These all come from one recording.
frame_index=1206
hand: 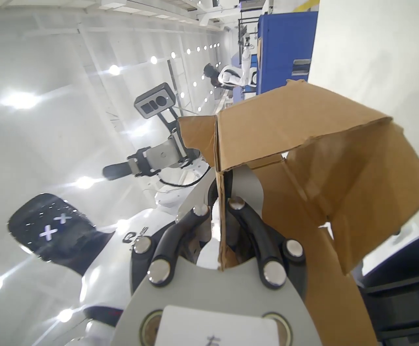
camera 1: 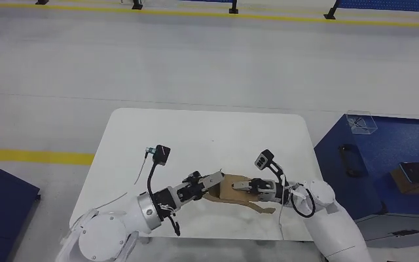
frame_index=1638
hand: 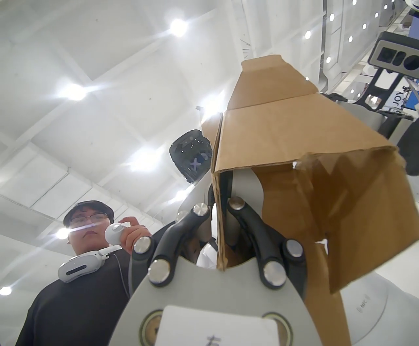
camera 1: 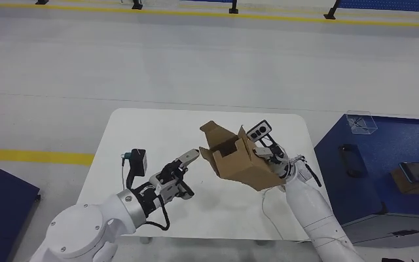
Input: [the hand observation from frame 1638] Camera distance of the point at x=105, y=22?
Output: 2622 mm
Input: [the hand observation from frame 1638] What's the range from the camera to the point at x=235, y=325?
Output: 44 mm
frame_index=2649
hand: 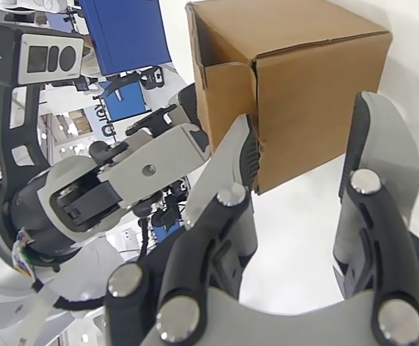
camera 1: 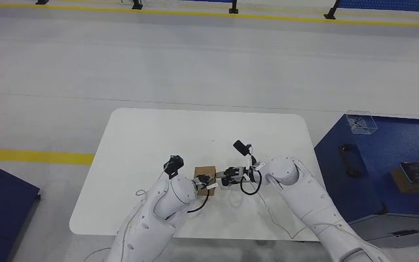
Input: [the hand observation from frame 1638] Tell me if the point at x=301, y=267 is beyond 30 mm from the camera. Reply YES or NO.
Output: YES
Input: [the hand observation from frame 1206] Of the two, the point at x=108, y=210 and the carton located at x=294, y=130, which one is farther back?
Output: The point at x=108, y=210
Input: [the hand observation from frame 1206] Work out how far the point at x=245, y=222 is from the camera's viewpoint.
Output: 77 mm
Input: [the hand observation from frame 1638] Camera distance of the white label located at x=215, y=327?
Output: 44 mm
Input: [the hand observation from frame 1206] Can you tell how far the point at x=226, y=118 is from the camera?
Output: 130 mm
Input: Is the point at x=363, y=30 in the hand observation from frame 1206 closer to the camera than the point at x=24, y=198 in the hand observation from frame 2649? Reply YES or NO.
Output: NO
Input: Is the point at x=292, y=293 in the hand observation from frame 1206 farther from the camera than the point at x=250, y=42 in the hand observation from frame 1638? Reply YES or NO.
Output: NO
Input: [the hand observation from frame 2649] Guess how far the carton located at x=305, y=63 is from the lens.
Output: 110 mm
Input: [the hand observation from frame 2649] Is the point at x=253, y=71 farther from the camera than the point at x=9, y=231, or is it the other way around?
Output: The point at x=9, y=231
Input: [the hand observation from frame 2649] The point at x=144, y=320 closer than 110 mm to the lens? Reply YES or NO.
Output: YES
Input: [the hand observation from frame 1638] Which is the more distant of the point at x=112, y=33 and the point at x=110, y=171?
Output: The point at x=110, y=171
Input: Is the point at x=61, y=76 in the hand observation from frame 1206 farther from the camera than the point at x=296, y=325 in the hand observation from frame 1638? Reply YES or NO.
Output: YES
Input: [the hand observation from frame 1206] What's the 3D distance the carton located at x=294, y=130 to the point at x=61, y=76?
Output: 4290 mm
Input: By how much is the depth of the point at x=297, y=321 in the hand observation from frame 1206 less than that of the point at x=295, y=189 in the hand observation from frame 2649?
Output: 253 mm
